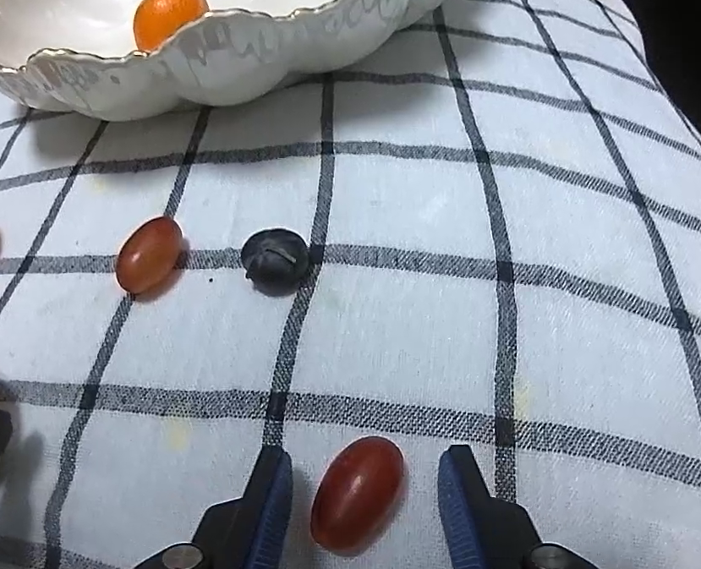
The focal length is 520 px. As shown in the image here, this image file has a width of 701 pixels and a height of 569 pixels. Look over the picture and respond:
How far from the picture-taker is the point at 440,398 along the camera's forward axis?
13.9 cm

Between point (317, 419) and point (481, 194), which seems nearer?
point (317, 419)

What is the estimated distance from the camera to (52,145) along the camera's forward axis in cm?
23.0

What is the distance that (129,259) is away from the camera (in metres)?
0.162

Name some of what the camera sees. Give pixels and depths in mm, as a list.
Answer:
- checked cloth (569, 262): 161 mm
- red tomato (357, 505): 114 mm

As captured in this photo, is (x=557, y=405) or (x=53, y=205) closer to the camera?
(x=557, y=405)

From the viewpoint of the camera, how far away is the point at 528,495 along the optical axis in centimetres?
11.9

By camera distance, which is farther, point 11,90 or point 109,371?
point 11,90

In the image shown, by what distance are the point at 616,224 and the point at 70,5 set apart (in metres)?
0.345

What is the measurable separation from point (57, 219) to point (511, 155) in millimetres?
189

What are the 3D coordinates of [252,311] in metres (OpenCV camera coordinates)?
(-0.031, 0.008, 0.162)

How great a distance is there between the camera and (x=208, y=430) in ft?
0.458

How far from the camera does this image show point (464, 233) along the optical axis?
0.173m

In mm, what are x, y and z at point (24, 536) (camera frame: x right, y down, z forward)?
(-98, 73, 120)

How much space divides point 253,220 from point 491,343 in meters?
0.095

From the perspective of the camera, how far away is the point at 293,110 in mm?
222

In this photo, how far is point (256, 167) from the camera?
20.3 cm
